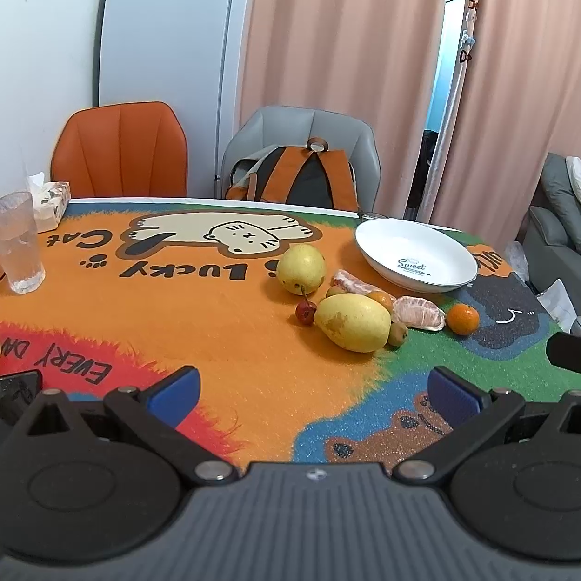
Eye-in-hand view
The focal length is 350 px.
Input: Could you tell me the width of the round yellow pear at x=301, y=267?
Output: 6.5cm, roughly.
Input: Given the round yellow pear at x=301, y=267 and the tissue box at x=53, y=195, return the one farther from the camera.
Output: That would be the tissue box.
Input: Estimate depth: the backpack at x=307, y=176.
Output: 90.7cm or so.
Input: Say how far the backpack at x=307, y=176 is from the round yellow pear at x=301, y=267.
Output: Roughly 56.5cm.
